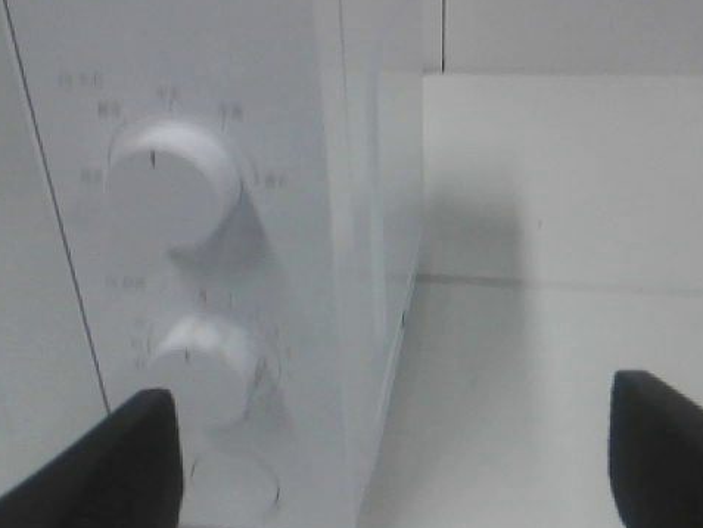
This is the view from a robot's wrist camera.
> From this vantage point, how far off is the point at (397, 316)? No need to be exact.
Roughly 40 cm
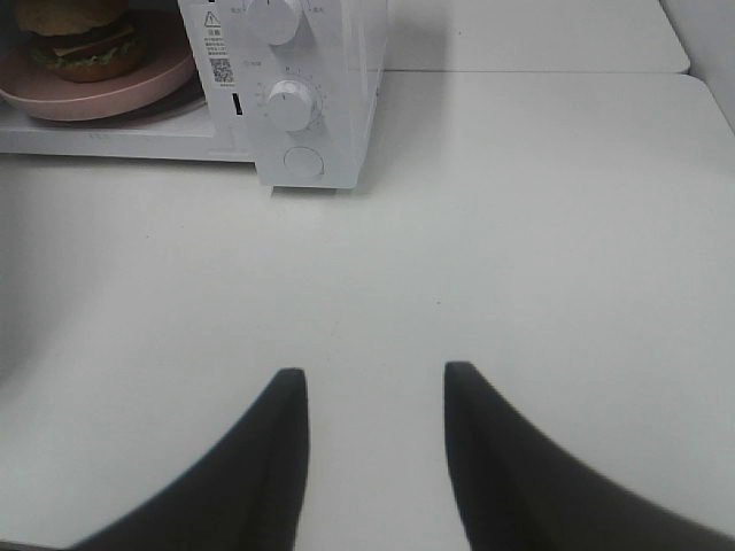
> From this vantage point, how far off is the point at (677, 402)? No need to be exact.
Roughly 38 cm
